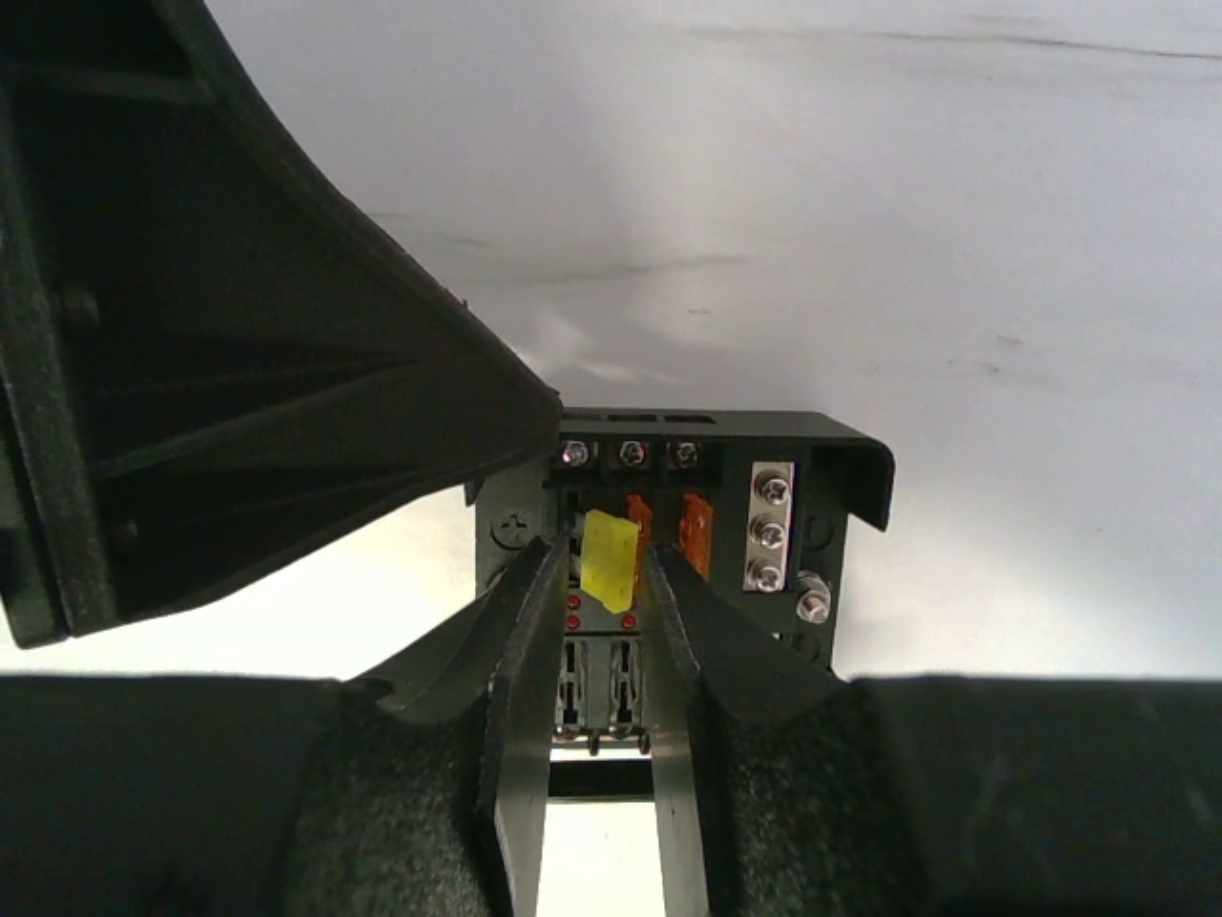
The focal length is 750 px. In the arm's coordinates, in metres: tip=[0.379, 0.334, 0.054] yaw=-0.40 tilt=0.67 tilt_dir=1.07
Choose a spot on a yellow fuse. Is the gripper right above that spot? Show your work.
Yellow fuse: pixel (608, 543)
Going straight down, the gripper lands at: (586, 539)
Offset right in the picture ≈ 0.004 m
Offset up in the picture ≈ 0.000 m
Picture right, in the arm's axes = (cos(yaw), sin(yaw)) = (cos(-0.40), sin(-0.40)) = (0.921, -0.389)
Picture up, in the arm's axes = (-sin(yaw), cos(yaw)) = (0.389, 0.921)
Move = offset right * picture right + offset up * picture up = 0.004 * (0.921, -0.389) + 0.000 * (0.389, 0.921) = (0.004, -0.002) m
Target = tip + move = (0.379, 0.334) + (0.004, -0.002) = (0.383, 0.332) m
Length of the move = sqrt(0.004^2 + (-0.002)^2) = 0.004 m
Lined up (within 0.02 m)? 0.004 < 0.02, so yes
